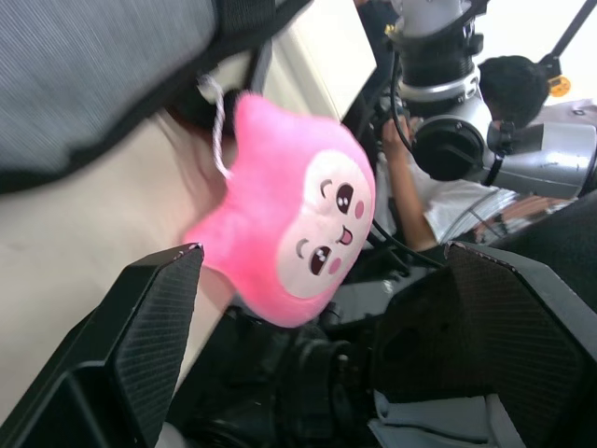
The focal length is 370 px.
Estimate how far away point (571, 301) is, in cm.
6.7
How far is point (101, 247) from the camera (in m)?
0.13
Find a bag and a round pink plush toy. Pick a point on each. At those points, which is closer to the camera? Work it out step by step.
Bag: pixel (90, 67), depth ≈ 9.8 cm
Round pink plush toy: pixel (284, 235), depth ≈ 15.8 cm
Depths: 9.8 < 15.8
Answer: bag
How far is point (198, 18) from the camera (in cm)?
13.4
